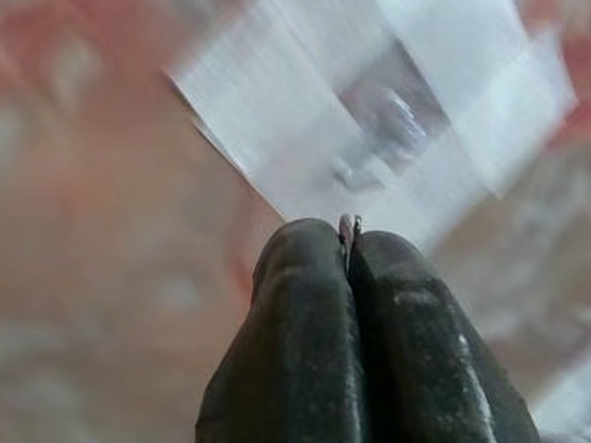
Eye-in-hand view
Query: Can you tell me which is farther away, pixel <512, 224> or pixel <329, 62>? Reply in plain English.
Result: For pixel <512, 224> versus pixel <329, 62>, the deeper object is pixel <512, 224>.
Query: Can you tell me which is farther away, pixel <338, 252> or pixel <446, 193>? Reply in plain English.
Result: For pixel <338, 252> versus pixel <446, 193>, the deeper object is pixel <446, 193>.
Query: Can you tell me which is farther away, pixel <114, 119> or pixel <195, 253>? Reply in plain English.
Result: For pixel <114, 119> versus pixel <195, 253>, the deeper object is pixel <195, 253>.
Query: Along the viewing direction, how far away is pixel <110, 293>? No need to be exact. Reply in plain English.
Result: Pixel <110, 293> lies at roughly 17 centimeters from the camera.
Query: How far from pixel <512, 224> is pixel <110, 293>? No need to be exact. Reply in plain English.
Result: The distance of pixel <110, 293> from pixel <512, 224> is about 15 centimeters.
Query: How far from pixel <114, 119> is pixel <329, 62>? No need to be exact. Reply in plain English.
Result: The distance separating pixel <329, 62> and pixel <114, 119> is roughly 6 centimeters.
Query: If you stretched a string from pixel <338, 252> straight to pixel <195, 253>, how long would it be? No need to be exact. Reply in plain English.
Result: The Euclidean distance from pixel <338, 252> to pixel <195, 253> measures 10 centimeters.
